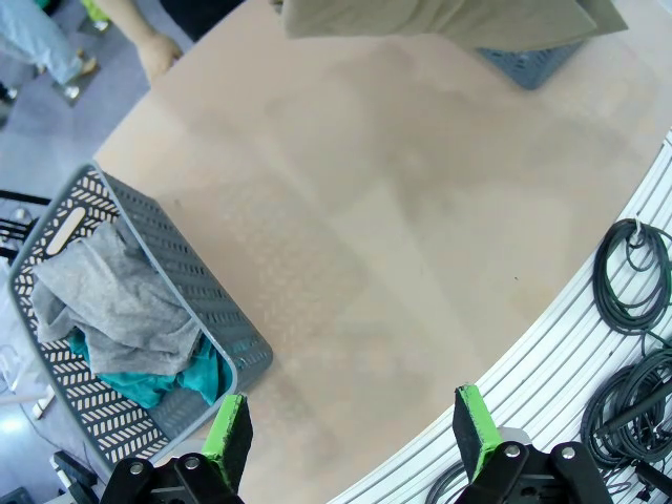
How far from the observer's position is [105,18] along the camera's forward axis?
64.30 inches

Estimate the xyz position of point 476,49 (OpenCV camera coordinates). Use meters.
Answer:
(0.183, -0.265, 0.419)

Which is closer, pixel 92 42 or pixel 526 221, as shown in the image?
pixel 526 221

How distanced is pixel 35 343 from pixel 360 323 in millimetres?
397

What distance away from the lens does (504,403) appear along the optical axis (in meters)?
0.501

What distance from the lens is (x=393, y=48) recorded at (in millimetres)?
436

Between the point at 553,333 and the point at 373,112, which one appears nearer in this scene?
the point at 373,112

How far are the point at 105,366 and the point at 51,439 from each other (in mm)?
1932

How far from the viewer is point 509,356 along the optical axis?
502mm

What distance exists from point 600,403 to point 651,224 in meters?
0.308

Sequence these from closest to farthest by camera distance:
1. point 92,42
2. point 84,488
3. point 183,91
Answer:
point 183,91 → point 84,488 → point 92,42

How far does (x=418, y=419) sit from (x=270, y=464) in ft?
0.612

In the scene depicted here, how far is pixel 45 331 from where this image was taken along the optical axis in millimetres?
331

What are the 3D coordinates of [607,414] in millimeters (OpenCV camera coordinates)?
(437, 255, 460)

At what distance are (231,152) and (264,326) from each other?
21.9cm

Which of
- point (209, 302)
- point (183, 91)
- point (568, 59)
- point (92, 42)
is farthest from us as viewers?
point (92, 42)

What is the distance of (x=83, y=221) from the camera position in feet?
1.348

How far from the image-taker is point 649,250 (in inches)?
18.72

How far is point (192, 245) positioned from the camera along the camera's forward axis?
453mm

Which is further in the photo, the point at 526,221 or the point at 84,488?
the point at 84,488

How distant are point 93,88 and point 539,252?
2160 millimetres

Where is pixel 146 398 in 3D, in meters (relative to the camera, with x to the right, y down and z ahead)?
(-0.233, 0.177, 0.408)

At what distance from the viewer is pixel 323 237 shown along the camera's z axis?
1.399 feet
